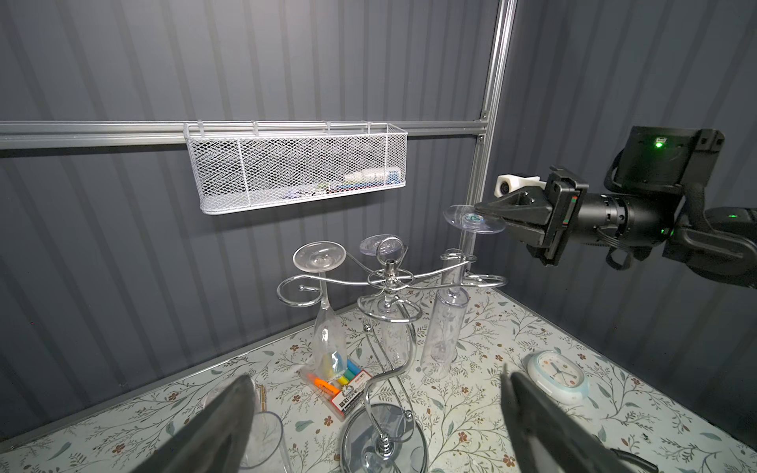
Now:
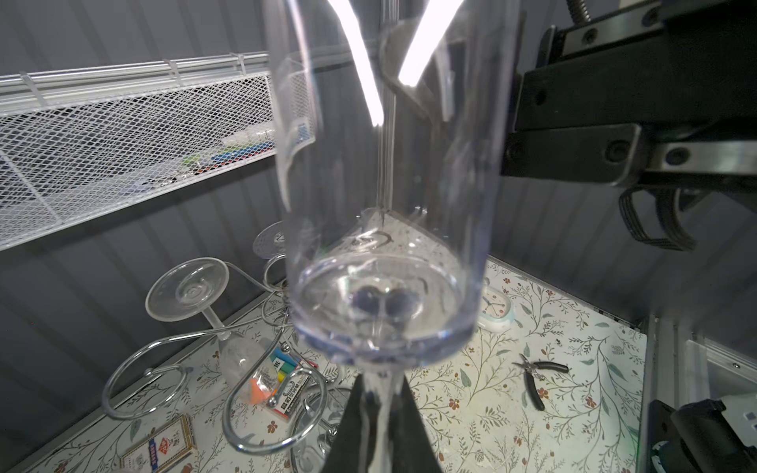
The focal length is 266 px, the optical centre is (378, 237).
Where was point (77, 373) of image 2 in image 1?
[202, 327]
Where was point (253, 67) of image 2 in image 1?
[375, 131]
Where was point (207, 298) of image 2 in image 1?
[328, 266]
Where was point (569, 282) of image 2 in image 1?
[664, 378]
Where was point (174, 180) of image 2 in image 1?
[313, 194]
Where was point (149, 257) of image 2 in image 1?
[271, 252]
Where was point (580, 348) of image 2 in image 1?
[677, 453]
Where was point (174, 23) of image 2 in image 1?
[334, 100]
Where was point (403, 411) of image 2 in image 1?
on the gripper
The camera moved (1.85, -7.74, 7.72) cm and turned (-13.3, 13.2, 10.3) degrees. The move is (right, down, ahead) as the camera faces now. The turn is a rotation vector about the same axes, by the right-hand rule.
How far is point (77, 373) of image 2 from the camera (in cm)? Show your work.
Match in image 1: (202, 327)
Lens distortion: small, but non-square pixels can throw off triangulation
Depth ≈ 45.0 cm
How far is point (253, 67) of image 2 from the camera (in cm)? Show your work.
Match in image 1: (375, 131)
Lens distortion: small, but non-square pixels can throw off triangulation
Depth ≈ 45.2 cm
